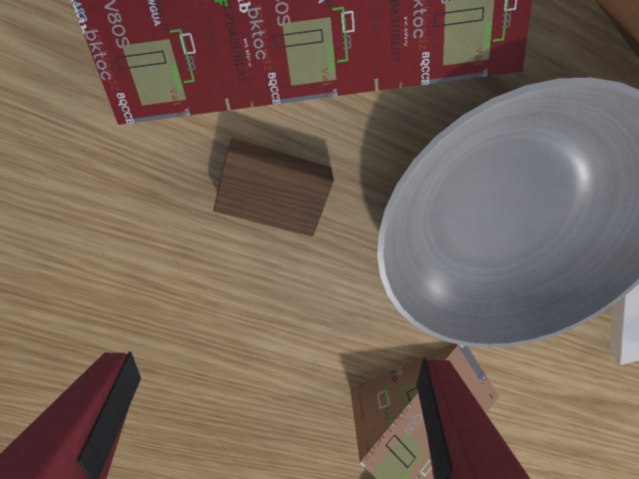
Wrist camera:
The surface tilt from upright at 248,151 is 1 deg.
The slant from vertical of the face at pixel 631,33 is 0 deg.
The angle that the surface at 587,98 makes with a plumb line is 36 deg.
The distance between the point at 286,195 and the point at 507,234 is 136mm.
